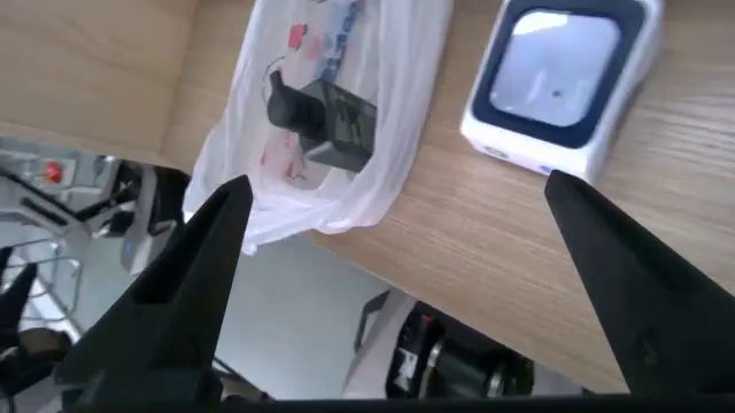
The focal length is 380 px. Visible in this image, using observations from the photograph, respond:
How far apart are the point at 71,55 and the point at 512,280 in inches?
25.23

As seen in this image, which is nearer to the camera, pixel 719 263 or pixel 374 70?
pixel 719 263

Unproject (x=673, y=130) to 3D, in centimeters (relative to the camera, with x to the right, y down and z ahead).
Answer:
(22.6, -5.4, 27.3)

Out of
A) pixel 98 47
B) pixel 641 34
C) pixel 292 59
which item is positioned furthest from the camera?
pixel 98 47

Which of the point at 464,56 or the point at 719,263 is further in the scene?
the point at 464,56

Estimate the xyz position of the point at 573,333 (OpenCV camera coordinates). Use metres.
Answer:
(0.160, 0.101, 0.288)

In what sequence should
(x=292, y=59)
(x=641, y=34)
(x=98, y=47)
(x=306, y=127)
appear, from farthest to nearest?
(x=98, y=47)
(x=292, y=59)
(x=306, y=127)
(x=641, y=34)

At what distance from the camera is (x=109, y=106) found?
576 mm

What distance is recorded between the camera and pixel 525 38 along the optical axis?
0.913 ft

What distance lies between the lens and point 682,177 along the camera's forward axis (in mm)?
266

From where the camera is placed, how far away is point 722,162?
0.256 meters

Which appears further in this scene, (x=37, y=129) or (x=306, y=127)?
(x=37, y=129)

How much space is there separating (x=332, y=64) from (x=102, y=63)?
1.227 ft

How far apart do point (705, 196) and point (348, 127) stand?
0.896 ft

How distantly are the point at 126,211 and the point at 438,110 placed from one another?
5.881ft

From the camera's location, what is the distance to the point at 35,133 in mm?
521

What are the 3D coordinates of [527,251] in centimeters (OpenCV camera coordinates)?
(13.5, 4.1, 31.3)

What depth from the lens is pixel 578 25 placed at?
26.0 cm

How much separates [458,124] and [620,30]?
146 mm

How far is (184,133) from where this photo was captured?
2.027 ft

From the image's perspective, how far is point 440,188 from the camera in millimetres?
363

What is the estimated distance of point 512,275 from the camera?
1.040ft

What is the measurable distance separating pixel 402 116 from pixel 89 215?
185.7 cm
